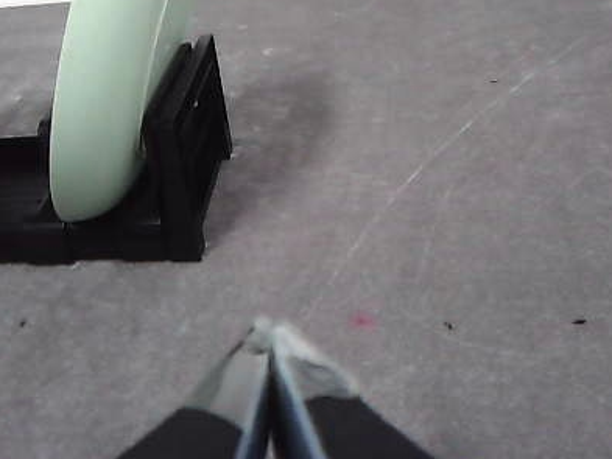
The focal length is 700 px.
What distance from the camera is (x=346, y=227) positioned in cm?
37.3

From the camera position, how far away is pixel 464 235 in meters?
0.358

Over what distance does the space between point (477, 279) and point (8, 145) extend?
1.014 feet

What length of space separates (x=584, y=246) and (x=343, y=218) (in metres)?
0.119

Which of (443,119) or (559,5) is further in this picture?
(559,5)

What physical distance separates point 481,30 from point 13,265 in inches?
16.19

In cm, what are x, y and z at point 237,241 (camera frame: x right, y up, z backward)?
(-3.7, -0.7, -37.3)

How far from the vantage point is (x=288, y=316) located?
0.321 m

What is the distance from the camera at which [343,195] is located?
39.9 cm

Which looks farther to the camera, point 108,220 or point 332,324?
point 108,220

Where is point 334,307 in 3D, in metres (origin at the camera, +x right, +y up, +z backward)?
(0.013, -0.036, -0.324)

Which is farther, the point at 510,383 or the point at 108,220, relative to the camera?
the point at 108,220

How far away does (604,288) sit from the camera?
31.8 centimetres

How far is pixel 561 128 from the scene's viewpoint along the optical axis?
437mm

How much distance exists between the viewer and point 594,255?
0.336 m

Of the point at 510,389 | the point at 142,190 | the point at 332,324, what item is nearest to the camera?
the point at 510,389

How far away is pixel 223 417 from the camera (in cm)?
9.3

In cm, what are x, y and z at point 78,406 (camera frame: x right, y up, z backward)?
(-9.3, -7.3, -28.7)

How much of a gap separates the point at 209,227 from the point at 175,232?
0.034 meters

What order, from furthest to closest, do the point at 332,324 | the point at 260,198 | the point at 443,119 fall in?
the point at 443,119 > the point at 260,198 > the point at 332,324

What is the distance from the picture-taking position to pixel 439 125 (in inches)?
17.97

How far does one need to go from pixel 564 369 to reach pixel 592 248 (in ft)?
0.268

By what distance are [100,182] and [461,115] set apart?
25.2 cm
